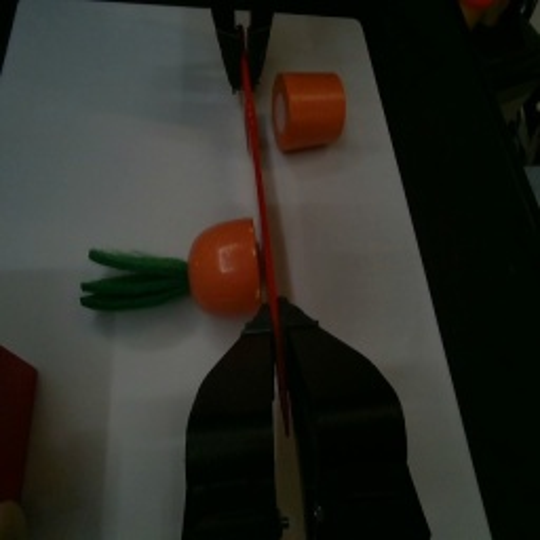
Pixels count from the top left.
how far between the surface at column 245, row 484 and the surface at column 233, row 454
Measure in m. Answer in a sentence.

The surface at column 233, row 454 lies at a distance from the surface at column 245, row 484 of about 0.005 meters.

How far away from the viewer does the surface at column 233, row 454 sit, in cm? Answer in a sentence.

Seen from the camera, the surface at column 233, row 454 lies at a depth of 7.0 centimeters.

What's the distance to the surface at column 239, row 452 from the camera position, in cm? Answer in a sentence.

In camera coordinates, the surface at column 239, row 452 has a depth of 7.0 centimeters.

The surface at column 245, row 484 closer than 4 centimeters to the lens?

Nope

